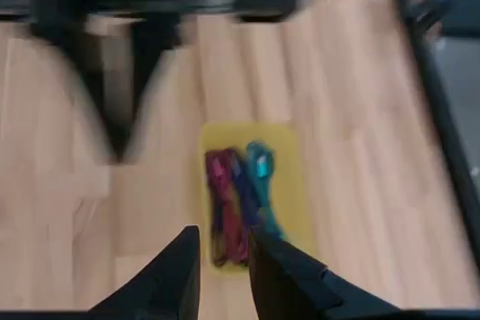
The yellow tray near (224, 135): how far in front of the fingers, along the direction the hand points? I'd say 383 mm.
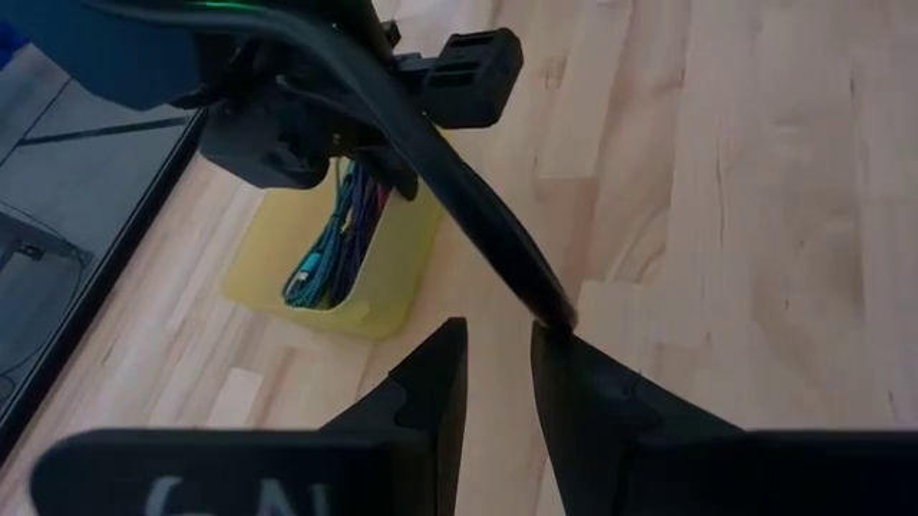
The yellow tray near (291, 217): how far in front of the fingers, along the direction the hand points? I'd say 281 mm.
